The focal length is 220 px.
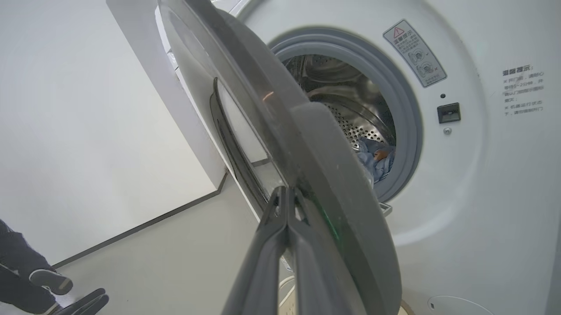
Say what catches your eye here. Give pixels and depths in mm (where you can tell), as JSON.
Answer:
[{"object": "clothes", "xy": [376, 159], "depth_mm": 441}, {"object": "drum", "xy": [333, 88]}]

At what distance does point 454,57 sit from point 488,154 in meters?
0.11

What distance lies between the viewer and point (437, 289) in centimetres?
36.0

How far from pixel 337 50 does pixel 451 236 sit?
0.990 feet

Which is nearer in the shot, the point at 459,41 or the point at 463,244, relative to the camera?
the point at 459,41

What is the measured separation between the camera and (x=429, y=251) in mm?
332

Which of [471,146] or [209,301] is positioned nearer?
[471,146]

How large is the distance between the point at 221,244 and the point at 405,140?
37.72 inches

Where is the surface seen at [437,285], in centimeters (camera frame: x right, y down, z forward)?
(26.6, 21.7, 35.6)

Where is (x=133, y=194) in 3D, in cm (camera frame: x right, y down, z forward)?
(-99.4, 24.5, 143.7)

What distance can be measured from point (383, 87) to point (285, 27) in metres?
0.16

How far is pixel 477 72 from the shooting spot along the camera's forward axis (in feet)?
0.65

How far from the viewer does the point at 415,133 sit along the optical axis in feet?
0.90

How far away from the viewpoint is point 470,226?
0.900 ft

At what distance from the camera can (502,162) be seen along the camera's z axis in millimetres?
220

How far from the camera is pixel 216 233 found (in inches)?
43.89

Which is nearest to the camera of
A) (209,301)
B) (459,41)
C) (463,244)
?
(459,41)

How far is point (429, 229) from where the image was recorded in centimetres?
31.8
